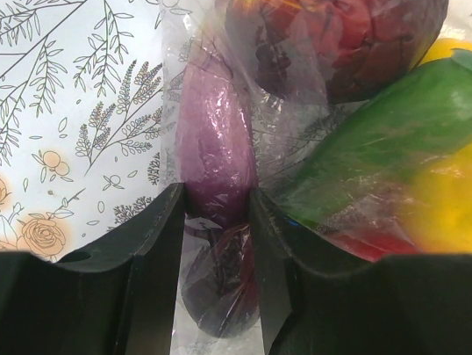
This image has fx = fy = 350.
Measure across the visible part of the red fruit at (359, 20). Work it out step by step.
Physical span ≈ 7.6 cm
Edge pixels: (226, 20), (443, 20)
Span in the image = 443 - 226 = 217 px
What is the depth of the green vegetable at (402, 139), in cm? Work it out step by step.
Physical span ≈ 3.0 cm
Edge pixels: (376, 96), (420, 167)
Span in the image = √((420 - 376)² + (167 - 96)²) = 84 px
Distance = focal length × physical span / span in the image = 350 × 3.0 / 84 = 12.5 cm
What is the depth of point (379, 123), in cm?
12.8
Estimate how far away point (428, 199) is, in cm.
12.6
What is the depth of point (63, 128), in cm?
18.1
